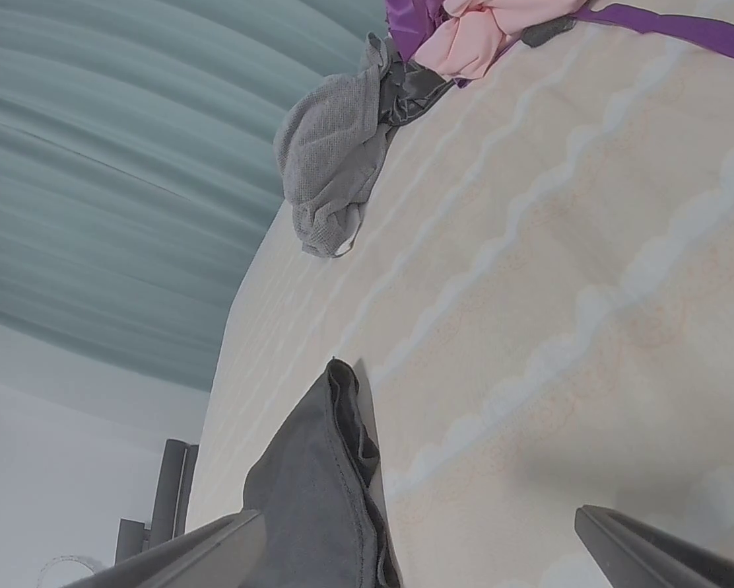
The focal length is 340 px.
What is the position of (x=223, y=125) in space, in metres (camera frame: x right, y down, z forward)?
(-0.641, -0.749, 1.428)

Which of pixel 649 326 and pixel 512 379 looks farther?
pixel 512 379

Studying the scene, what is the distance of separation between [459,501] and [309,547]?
5.21 inches

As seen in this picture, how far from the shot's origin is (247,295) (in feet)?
3.830

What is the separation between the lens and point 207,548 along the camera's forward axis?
62mm

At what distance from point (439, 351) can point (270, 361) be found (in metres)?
0.397

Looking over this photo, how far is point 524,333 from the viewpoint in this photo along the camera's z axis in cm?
13.9

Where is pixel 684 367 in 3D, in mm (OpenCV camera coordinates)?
(97, 19, 77)

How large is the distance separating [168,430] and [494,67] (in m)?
2.820

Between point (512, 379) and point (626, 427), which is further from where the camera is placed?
point (512, 379)

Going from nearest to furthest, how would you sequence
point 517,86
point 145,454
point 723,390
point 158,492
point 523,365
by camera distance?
1. point 723,390
2. point 523,365
3. point 517,86
4. point 158,492
5. point 145,454

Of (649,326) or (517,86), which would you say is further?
(517,86)

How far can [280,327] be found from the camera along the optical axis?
1.770ft

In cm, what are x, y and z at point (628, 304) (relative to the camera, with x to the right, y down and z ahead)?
(9.3, 0.1, 10.2)

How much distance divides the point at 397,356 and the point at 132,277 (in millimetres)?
2218

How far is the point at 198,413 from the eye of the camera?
2.472 metres

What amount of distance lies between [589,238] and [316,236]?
298mm

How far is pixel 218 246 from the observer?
5.971 feet

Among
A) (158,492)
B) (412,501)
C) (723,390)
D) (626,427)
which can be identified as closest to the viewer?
(723,390)

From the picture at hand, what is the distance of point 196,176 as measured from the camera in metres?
1.565

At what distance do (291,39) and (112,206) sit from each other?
3.944 feet

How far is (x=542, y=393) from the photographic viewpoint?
0.119 m

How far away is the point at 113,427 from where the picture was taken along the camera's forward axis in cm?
209.4
